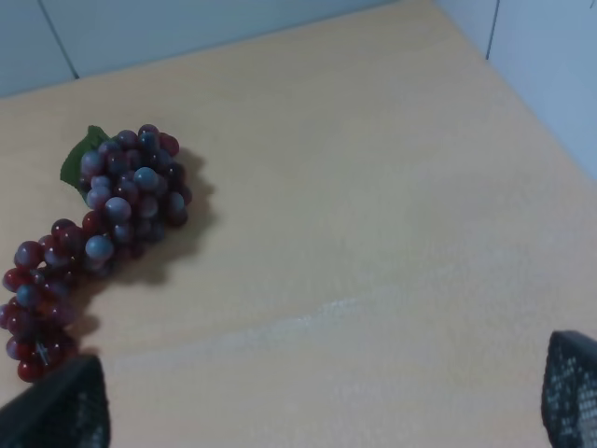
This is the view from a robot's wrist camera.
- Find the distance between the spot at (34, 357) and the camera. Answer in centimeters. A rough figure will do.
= 40
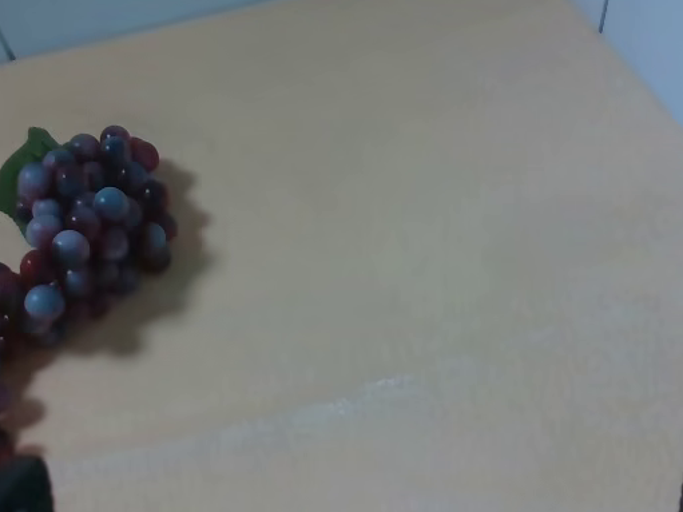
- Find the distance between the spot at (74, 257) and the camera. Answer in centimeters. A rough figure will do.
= 41
